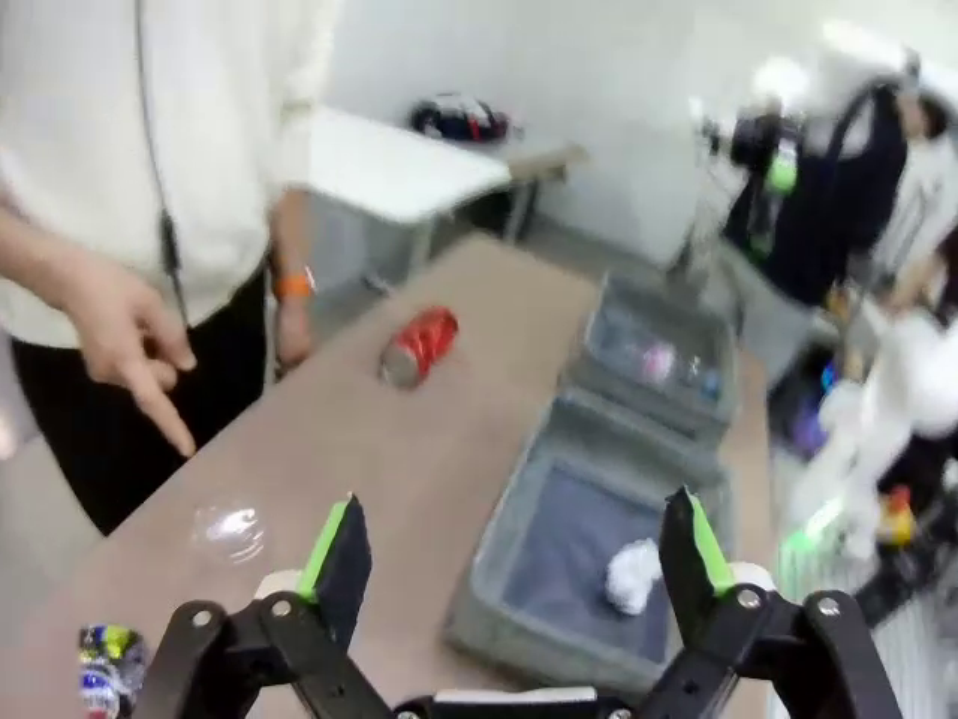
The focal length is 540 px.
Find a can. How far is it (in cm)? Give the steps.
Pixel: (410, 355)
Edges: (402, 331), (436, 362)
Apparent size = √((436 - 402)² + (362 - 331)²) = 46 px
Real size ≈ 5.6 cm
Depth = focal length × real size / apparent size = 540 × 5.6 / 46 = 65.7 cm
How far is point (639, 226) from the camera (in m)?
3.303
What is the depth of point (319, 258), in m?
2.164
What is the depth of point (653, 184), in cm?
315.5
